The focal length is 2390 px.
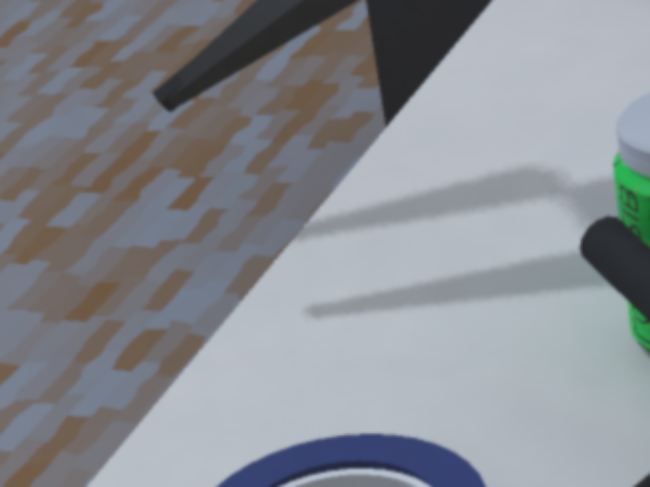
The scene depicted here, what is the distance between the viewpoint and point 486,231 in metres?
1.130

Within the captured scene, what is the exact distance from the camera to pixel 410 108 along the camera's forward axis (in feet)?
4.152

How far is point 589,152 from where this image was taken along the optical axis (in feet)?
3.897

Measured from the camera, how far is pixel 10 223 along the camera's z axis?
9.236ft
